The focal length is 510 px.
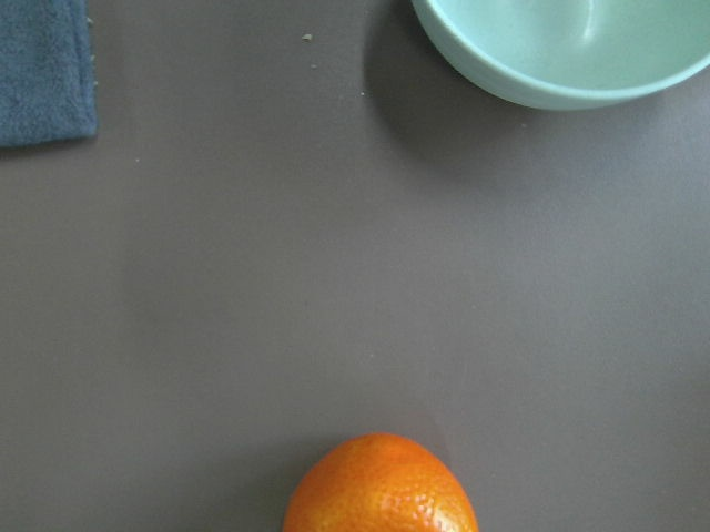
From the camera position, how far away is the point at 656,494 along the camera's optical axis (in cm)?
21.8

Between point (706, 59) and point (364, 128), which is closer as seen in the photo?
point (706, 59)

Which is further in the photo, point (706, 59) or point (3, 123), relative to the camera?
point (3, 123)

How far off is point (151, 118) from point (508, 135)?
0.523ft

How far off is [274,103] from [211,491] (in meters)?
0.169

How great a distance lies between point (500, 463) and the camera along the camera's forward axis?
218mm

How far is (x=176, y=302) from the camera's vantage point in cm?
22.0

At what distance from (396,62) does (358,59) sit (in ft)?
0.056

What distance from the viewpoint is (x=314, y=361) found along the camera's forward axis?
21.9 cm

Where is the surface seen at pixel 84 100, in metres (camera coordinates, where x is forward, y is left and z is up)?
(0.220, 0.116, 0.071)

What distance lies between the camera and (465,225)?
0.741 feet

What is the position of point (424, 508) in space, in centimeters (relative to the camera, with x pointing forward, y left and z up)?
(16.6, -2.2, -7.9)

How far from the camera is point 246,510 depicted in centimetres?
21.3

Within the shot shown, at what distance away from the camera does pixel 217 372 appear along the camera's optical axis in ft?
0.715

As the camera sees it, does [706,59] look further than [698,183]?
No

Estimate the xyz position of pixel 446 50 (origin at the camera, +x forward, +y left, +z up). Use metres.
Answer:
(0.193, -0.034, 0.081)

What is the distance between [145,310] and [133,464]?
0.064 m

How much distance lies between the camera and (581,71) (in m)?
0.222

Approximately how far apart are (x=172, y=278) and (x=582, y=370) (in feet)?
0.598

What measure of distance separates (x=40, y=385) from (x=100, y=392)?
2.6 centimetres

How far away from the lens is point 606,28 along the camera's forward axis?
0.226 meters
